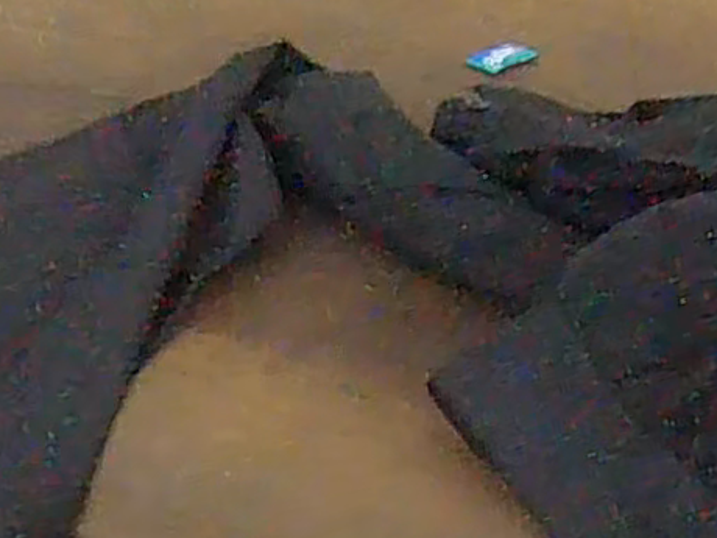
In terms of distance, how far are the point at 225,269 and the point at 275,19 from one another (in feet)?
0.916

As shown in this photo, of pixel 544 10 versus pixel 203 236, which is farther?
pixel 544 10

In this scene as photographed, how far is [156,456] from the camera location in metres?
0.339

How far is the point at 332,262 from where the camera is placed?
39.7 cm

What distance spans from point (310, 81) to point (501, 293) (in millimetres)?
135

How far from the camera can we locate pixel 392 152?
16.83 inches

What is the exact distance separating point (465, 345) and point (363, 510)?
0.251 feet

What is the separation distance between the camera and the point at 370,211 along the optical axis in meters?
0.411

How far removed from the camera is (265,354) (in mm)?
366

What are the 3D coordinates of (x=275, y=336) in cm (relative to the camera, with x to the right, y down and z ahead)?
(-3.1, 2.5, 37.5)

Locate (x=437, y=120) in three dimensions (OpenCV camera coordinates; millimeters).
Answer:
(34, -64, 438)

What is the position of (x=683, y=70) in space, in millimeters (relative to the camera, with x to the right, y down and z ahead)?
(195, -119, 600)

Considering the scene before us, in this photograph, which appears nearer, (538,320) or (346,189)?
(538,320)

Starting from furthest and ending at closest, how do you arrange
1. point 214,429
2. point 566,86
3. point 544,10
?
point 544,10 → point 566,86 → point 214,429

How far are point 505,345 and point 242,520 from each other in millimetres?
113

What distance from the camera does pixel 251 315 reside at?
1.243ft

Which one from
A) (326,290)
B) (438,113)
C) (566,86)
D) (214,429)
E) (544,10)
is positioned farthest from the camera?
(544,10)

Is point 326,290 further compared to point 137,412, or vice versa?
point 326,290

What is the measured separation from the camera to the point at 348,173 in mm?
422

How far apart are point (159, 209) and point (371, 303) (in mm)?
94

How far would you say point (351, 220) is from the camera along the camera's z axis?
409mm

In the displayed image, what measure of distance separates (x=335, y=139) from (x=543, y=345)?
131mm

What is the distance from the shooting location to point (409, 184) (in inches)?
16.48
